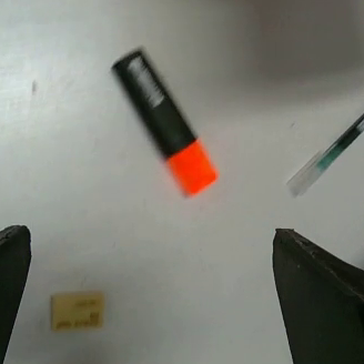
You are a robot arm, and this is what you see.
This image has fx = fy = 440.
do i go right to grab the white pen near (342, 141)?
Yes.
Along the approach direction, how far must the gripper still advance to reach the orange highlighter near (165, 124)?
That'd be 14 cm.
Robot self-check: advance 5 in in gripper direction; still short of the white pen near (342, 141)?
Yes.
